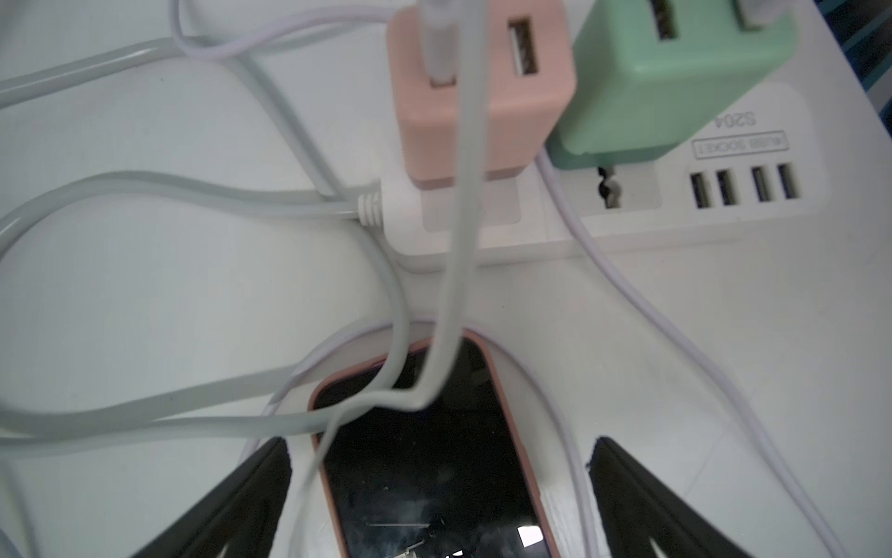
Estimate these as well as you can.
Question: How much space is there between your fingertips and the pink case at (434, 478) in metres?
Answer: 0.029 m

